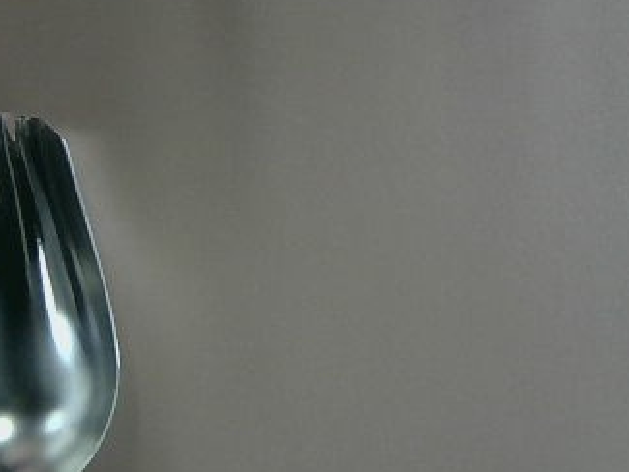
- What's the distance to the surface at (440, 215) from the camera position? I need it in inches. A rough figure will do.
- Roughly 15in.
- How far apart, point to point, are the surface at (455, 70) and the surface at (76, 33)? I need it in inches. A rough figure will do.
- It's about 6in.
- Could you estimate how far the surface at (76, 33) is from the camera? I need it in inches. A rough figure will do.
- About 14in.
- Please report the distance between the lens and the surface at (227, 271). I need it in inches. A rough figure will do.
- Approximately 15in.
